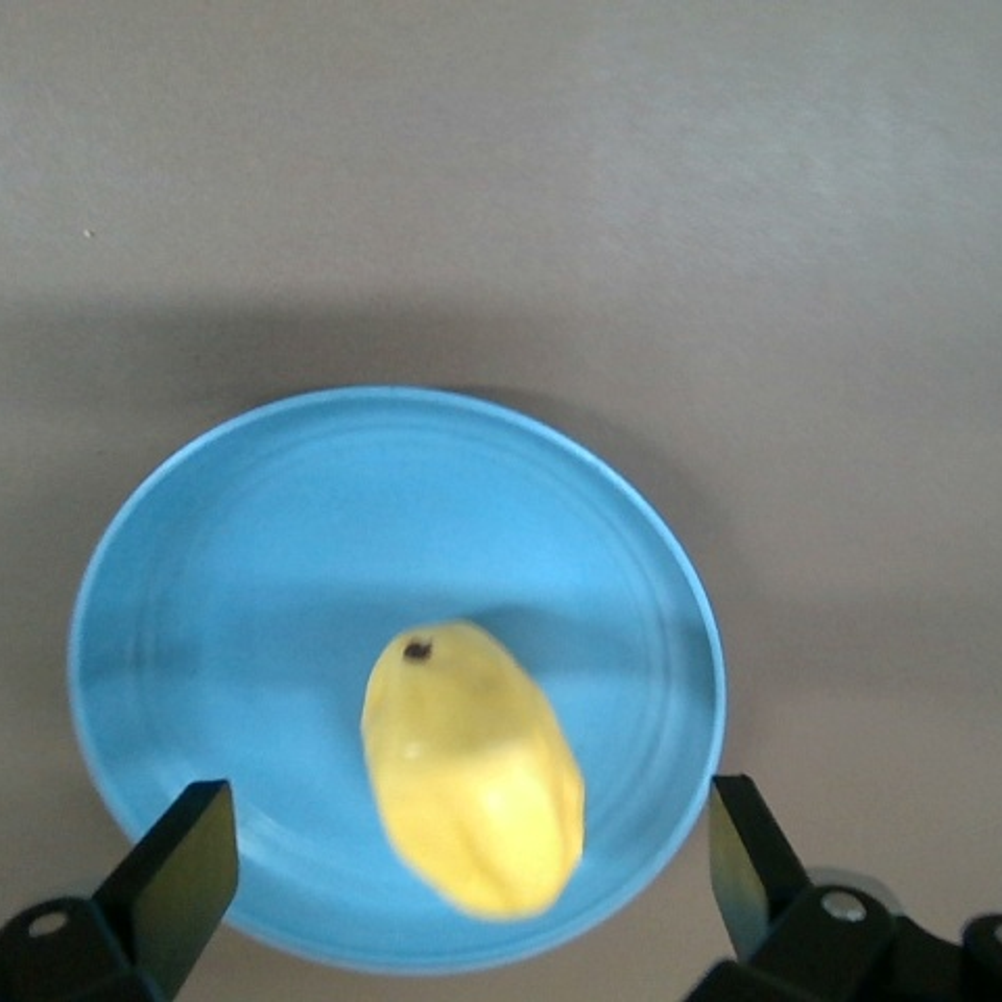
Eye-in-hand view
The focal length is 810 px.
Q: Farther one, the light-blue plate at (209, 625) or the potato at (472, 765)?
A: the light-blue plate
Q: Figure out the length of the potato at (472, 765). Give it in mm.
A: 86 millimetres
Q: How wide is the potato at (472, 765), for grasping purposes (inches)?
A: 2.2 inches
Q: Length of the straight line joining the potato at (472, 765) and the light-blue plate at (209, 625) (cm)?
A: 10.1 centimetres
